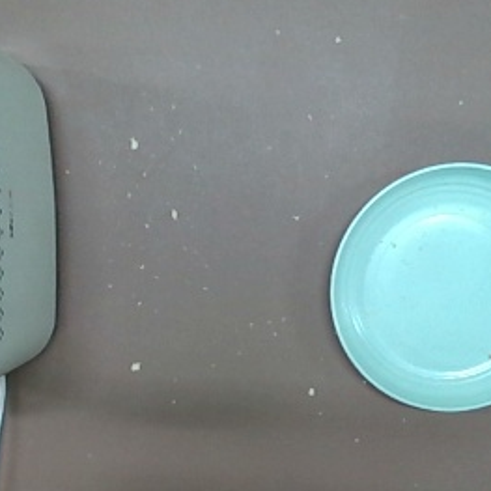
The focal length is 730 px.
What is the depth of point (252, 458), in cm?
63.4
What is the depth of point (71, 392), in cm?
63.1
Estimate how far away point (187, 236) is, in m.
0.603
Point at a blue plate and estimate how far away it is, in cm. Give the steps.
Position in the image: (454, 294)
Endpoints: (455, 165), (455, 409)
Span in pixels = 409 - 165 = 244 px
Real span ≈ 19.8 cm
Distance from the camera = focal length · real span / span in pixels = 730 · 19.8 / 244 = 59.2 cm
